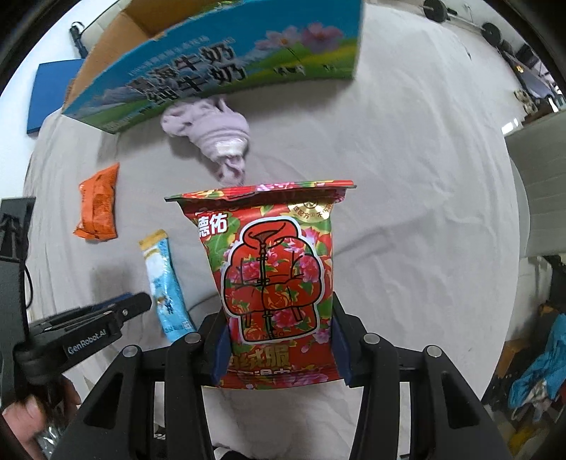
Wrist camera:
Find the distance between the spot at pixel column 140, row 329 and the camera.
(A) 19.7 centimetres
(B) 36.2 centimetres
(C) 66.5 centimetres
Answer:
A
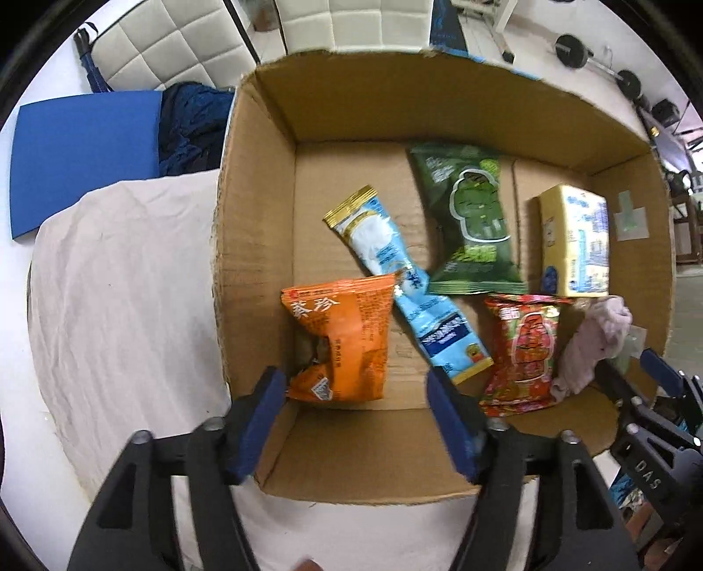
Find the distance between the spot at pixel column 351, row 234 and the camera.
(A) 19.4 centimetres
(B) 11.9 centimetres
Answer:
A
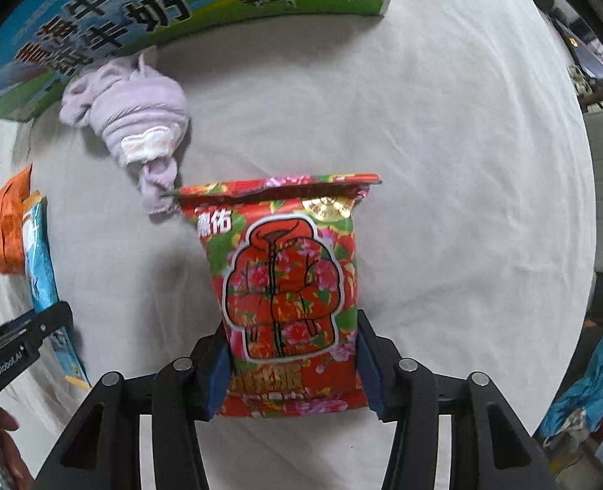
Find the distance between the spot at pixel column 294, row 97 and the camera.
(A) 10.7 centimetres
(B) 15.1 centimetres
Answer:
A
